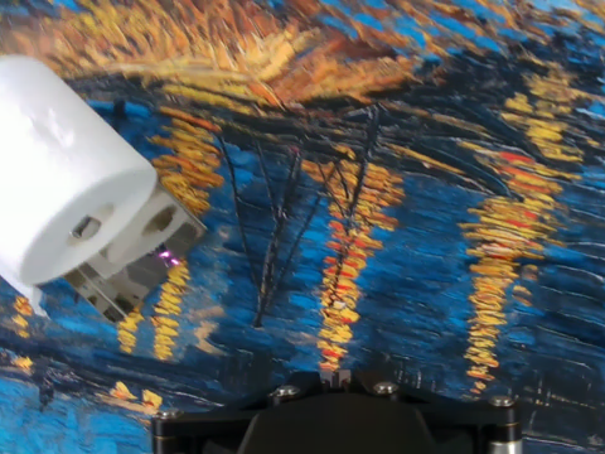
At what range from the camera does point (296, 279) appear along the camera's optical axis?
1.447 feet

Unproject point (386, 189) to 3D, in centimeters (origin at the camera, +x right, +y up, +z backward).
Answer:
(6.4, 2.9, -43.3)

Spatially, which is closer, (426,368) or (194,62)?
(426,368)

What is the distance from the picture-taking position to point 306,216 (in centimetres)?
44.2

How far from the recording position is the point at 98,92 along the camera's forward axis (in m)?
0.465

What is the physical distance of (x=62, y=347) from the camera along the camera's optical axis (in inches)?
18.41

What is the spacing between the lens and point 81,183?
1.150 feet

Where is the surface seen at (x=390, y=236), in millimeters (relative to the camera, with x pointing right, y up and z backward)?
(67, -7, -429)

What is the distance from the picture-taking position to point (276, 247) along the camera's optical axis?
17.44 inches

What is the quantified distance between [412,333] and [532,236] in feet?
0.378

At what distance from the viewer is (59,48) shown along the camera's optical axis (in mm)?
469

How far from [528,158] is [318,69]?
0.567ft

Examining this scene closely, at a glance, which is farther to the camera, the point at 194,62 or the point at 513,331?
the point at 194,62

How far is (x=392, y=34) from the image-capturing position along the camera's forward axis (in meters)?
0.433

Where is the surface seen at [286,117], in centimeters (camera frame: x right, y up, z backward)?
(-1.2, 8.4, -44.4)

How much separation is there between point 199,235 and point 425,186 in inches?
7.04

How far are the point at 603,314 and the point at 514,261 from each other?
0.074 metres

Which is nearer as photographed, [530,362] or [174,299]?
[530,362]

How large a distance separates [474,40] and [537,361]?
244 millimetres

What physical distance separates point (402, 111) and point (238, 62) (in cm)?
13.3

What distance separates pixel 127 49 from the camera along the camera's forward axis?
46.2 cm
